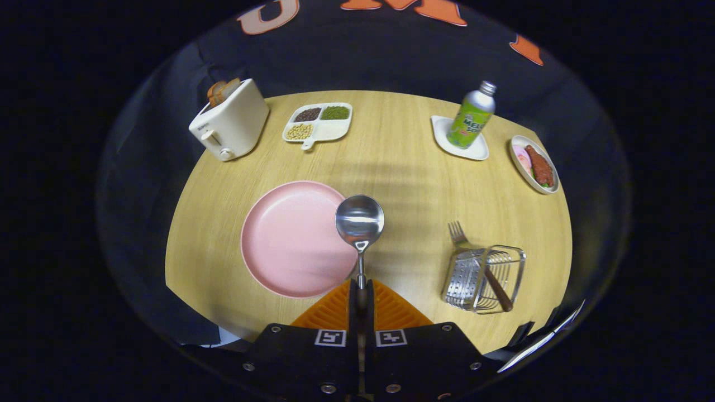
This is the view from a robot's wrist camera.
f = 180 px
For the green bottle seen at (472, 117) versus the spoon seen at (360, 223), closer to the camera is the spoon.
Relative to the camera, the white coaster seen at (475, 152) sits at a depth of 33.8 centimetres.
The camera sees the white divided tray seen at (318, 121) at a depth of 38.7 centimetres.
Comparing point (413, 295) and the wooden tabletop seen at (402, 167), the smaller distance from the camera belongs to point (413, 295).
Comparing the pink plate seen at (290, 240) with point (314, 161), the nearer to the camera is the pink plate seen at (290, 240).
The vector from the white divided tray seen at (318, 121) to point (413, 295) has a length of 45.7 centimetres.
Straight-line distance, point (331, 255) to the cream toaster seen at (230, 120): 36.6 centimetres.
